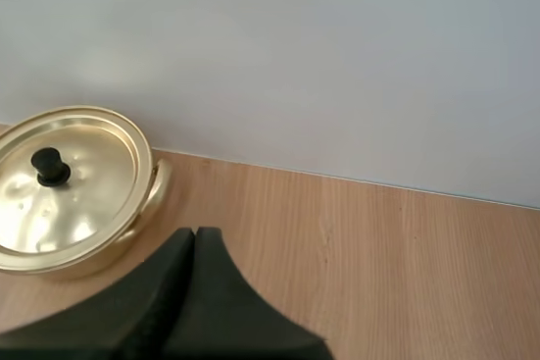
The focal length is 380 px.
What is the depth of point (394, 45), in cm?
27.7
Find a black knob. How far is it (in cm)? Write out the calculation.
Position in the image: (54, 171)
Edges: (41, 149), (59, 185)
Span in pixels = √((59 - 41)² + (185 - 149)²) = 40 px
Real span ≈ 3.4 cm
Distance = focal length × real span / span in pixels = 380 × 3.4 / 40 = 32.3 cm
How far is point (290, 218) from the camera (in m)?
0.388
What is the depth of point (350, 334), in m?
0.318
